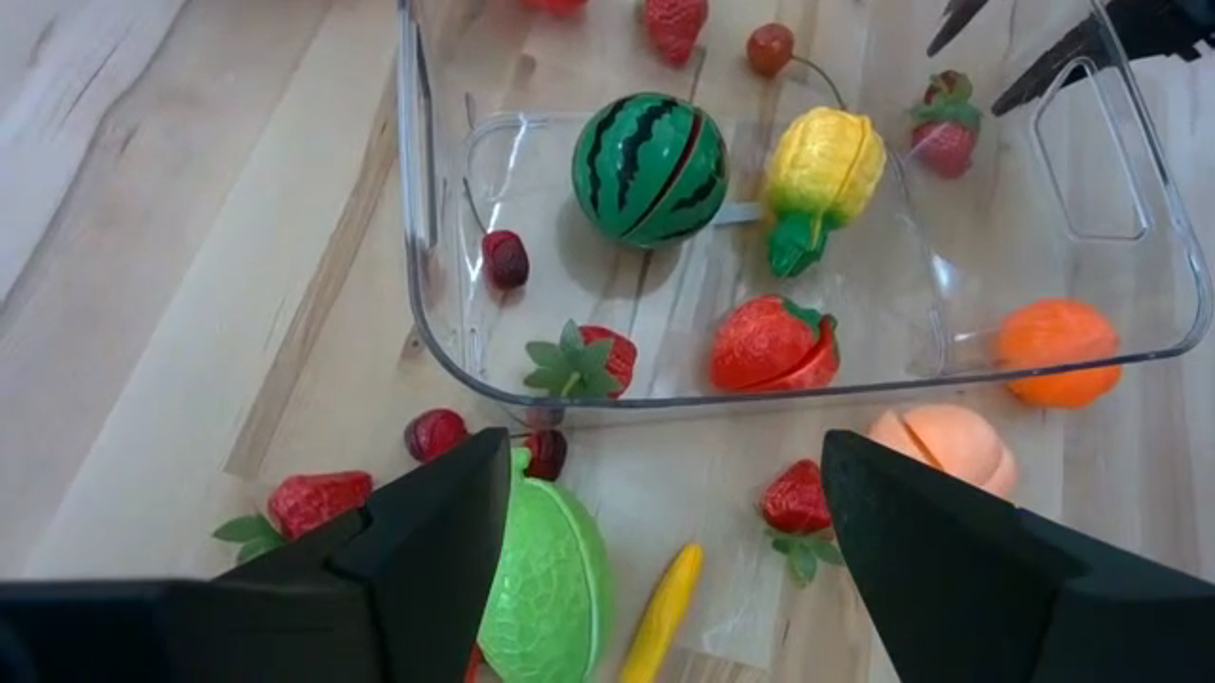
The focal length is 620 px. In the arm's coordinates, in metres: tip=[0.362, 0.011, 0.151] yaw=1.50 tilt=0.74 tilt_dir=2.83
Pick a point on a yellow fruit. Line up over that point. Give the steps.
Yellow fruit: at (821, 175)
Going straight down, the gripper lands at: (577, 516)
Gap right in the image ~ 0.100 m
Gap up in the image ~ 0.141 m
Image right, in the arm's axes = (cos(yaw), sin(yaw)) = (cos(1.50), sin(1.50)) = (0.071, 0.997)
Image up, in the arm's axes = (-sin(yaw), cos(yaw)) = (-0.997, 0.071)
Move = gap right * image right + gap up * image up = 0.100 * (0.071, 0.997) + 0.141 * (-0.997, 0.071) = (-0.133, 0.110) m
Target = tip + move = (0.362, 0.011) + (-0.133, 0.110) = (0.229, 0.121) m
Distance to move = sqrt((-0.133)**2 + 0.110**2) = 0.173 m
Lined up already (within 0.02 m)? 0.173 >= 0.02, so no
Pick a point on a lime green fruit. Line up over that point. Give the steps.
Lime green fruit: at (545, 579)
Going straight down, the gripper lands at: (577, 516)
Gap right in the image ~ -0.011 m
Gap up in the image ~ -0.020 m
Image right, in the arm's axes = (cos(yaw), sin(yaw)) = (cos(1.50), sin(1.50)) = (0.071, 0.997)
Image up, in the arm's axes = (-sin(yaw), cos(yaw)) = (-0.997, 0.071)
Move = gap right * image right + gap up * image up = -0.011 * (0.071, 0.997) + (-0.020) * (-0.997, 0.071) = (0.019, -0.012) m
Target = tip + move = (0.362, 0.011) + (0.019, -0.012) = (0.381, -0.001) m
Distance to move = sqrt(0.019**2 + (-0.012)**2) = 0.022 m
Lined up already (within 0.02 m)? 0.022 >= 0.02, so no
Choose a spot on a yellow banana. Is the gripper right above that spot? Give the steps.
Yellow banana: at (659, 611)
Going straight down, the gripper lands at: (577, 516)
Gap right in the image ~ 0.036 m
Gap up in the image ~ -0.032 m
Image right, in the arm's axes = (cos(yaw), sin(yaw)) = (cos(1.50), sin(1.50)) = (0.071, 0.997)
Image up, in the arm's axes = (-sin(yaw), cos(yaw)) = (-0.997, 0.071)
Move = gap right * image right + gap up * image up = 0.036 * (0.071, 0.997) + (-0.032) * (-0.997, 0.071) = (0.034, 0.034) m
Target = tip + move = (0.362, 0.011) + (0.034, 0.034) = (0.396, 0.045) m
Distance to move = sqrt(0.034**2 + 0.034**2) = 0.048 m
Lined up (within 0.02 m)? 0.048 >= 0.02, so no
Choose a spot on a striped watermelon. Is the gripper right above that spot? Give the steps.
Striped watermelon: at (650, 167)
Going straight down, the gripper lands at: (577, 516)
Gap right in the image ~ 0.019 m
Gap up in the image ~ 0.122 m
Image right, in the arm's axes = (cos(yaw), sin(yaw)) = (cos(1.50), sin(1.50)) = (0.071, 0.997)
Image up, in the arm's axes = (-sin(yaw), cos(yaw)) = (-0.997, 0.071)
Move = gap right * image right + gap up * image up = 0.019 * (0.071, 0.997) + 0.122 * (-0.997, 0.071) = (-0.120, 0.028) m
Target = tip + move = (0.362, 0.011) + (-0.120, 0.028) = (0.242, 0.039) m
Distance to move = sqrt((-0.120)**2 + 0.028**2) = 0.123 m
Lined up (within 0.02 m)? 0.123 >= 0.02, so no
